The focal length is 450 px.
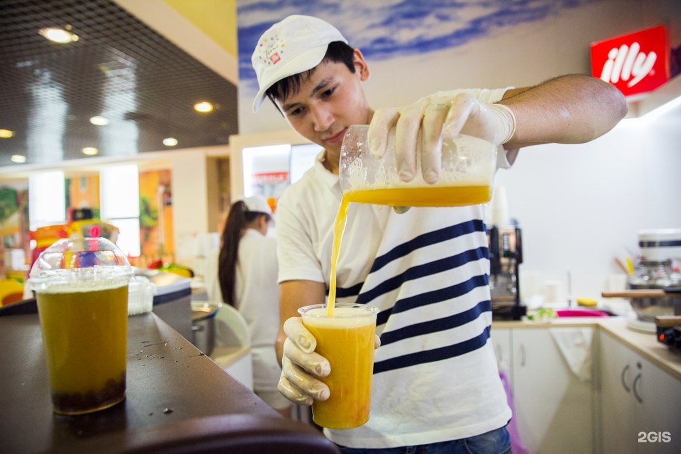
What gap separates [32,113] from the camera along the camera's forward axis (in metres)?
6.55

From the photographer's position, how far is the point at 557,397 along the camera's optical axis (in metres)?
2.96

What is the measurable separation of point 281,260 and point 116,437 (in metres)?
0.96

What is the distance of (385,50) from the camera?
3.44 meters

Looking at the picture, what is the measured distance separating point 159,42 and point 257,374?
3.23m

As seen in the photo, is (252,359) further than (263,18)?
No

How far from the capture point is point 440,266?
1242 millimetres

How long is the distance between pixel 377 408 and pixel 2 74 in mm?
5692

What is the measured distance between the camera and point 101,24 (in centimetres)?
383

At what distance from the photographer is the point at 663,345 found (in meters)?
2.29

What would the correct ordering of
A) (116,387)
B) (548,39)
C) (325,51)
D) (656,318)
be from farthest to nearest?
(548,39) → (656,318) → (325,51) → (116,387)

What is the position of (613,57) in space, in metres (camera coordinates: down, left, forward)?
(-1.15, -1.85, 3.05)

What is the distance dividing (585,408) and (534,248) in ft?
4.00

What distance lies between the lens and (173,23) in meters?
3.62

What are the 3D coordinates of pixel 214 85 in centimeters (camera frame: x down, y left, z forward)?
(-171, 153, 545)

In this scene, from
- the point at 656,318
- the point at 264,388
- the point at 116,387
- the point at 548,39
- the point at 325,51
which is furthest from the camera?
the point at 548,39

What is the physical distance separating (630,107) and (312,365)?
3443 millimetres

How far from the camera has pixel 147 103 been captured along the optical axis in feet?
20.1

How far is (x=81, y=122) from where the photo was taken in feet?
23.6

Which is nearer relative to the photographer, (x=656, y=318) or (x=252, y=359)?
(x=656, y=318)

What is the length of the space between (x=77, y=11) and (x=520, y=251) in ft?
12.7

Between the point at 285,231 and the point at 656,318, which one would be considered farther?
the point at 656,318

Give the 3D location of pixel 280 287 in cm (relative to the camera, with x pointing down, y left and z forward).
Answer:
(18, 18, 137)
